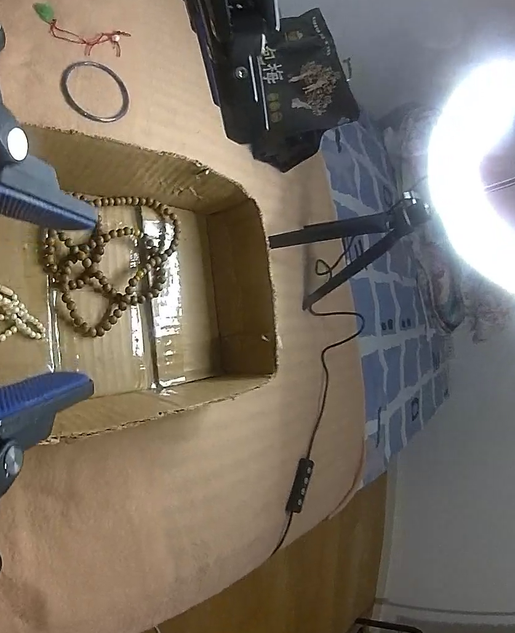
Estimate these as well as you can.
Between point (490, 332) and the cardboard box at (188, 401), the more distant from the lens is point (490, 332).
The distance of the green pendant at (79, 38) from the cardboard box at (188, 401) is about 35 centimeters.
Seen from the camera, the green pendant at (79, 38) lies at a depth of 26 centimeters.
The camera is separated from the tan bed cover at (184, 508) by 30 centimeters.
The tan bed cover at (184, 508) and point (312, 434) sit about 22 centimeters from each other.
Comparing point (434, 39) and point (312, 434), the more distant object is point (434, 39).
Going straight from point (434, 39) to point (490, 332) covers 83 centimeters.
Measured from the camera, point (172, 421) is 30 centimeters away.
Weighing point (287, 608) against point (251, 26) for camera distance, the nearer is point (251, 26).
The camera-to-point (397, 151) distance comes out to 110 centimeters.
